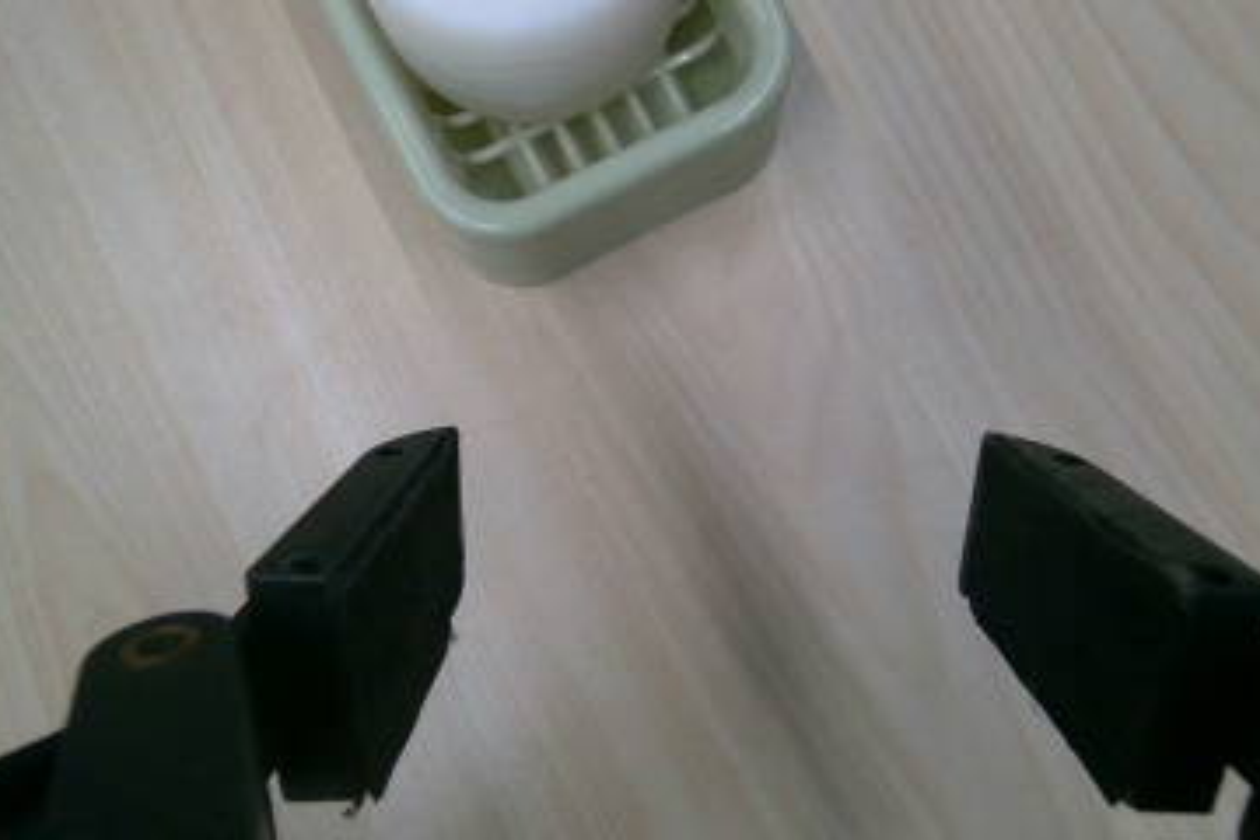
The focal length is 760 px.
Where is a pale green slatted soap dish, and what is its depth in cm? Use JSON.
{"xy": [551, 190], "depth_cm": 15.4}
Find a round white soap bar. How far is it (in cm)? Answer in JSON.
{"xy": [523, 61], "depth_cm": 14.0}
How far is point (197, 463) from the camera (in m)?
0.183
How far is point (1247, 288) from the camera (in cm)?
18.3
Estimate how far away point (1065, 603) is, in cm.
7.9
